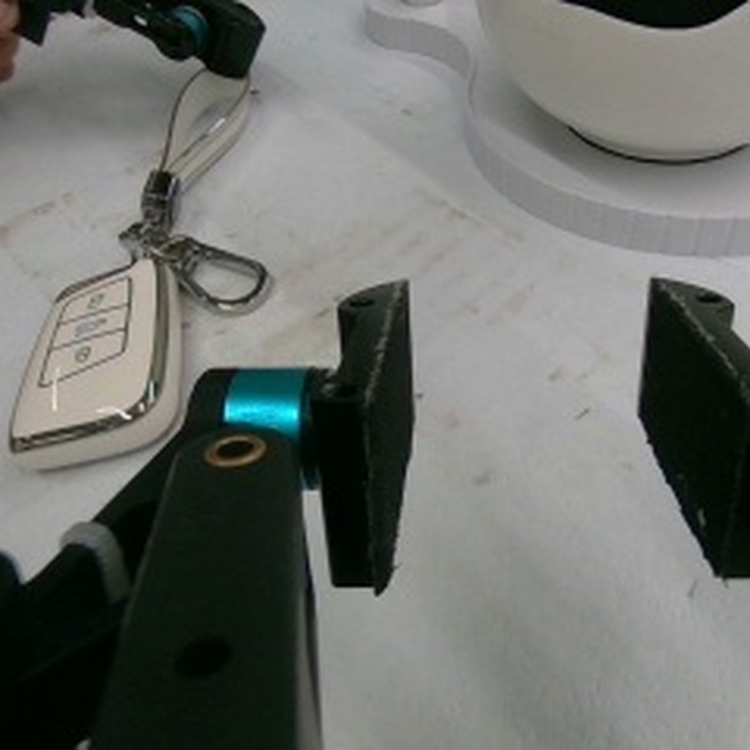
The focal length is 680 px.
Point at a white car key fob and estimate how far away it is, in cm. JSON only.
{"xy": [101, 392], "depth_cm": 18.0}
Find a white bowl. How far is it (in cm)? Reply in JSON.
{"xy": [676, 95], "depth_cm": 18.7}
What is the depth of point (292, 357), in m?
0.199
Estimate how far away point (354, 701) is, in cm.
13.8
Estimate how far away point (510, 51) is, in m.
0.206
